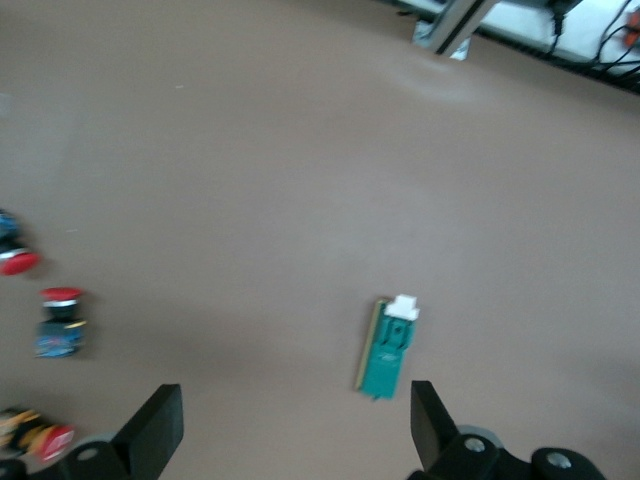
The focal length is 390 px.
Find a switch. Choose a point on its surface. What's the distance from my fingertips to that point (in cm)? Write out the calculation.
Where the fingertips would meet: pixel (298, 390), depth ≈ 16.4 cm
Switch: pixel (388, 346), depth ≈ 48.6 cm
Forward = object depth − fingertip depth = 48.6 − 16.4 = 32.2 cm
Right of the fingertips ≈ 9.2 cm
Down from the fingertips ≈ 6.6 cm
Straight-line distance = √(forward² + right² + down²) = √(32.2² + 9.2² + 6.6²) = 34.1 cm
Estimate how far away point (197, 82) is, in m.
0.499
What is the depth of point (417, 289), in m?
0.527
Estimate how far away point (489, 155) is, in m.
0.546
